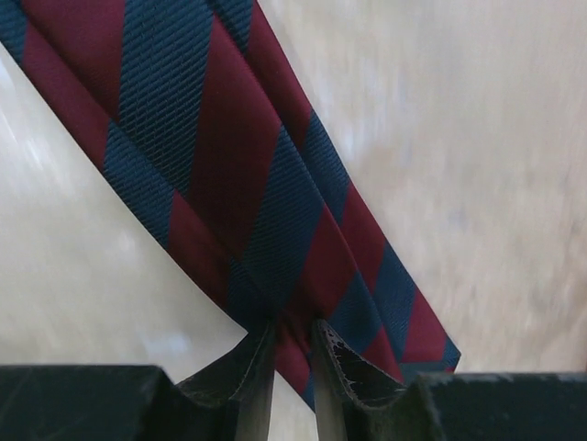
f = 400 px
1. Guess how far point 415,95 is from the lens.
130 millimetres
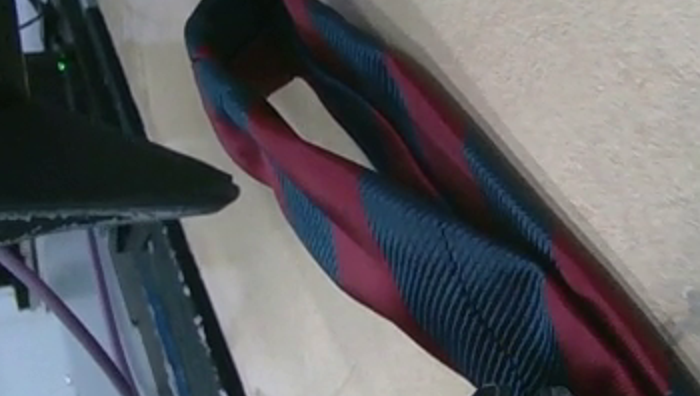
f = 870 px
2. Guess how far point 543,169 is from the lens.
149 millimetres
